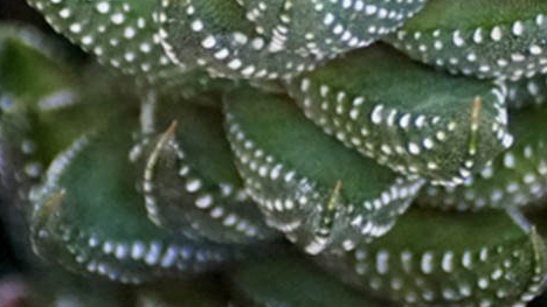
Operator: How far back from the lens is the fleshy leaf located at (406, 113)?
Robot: About 17.1 cm.
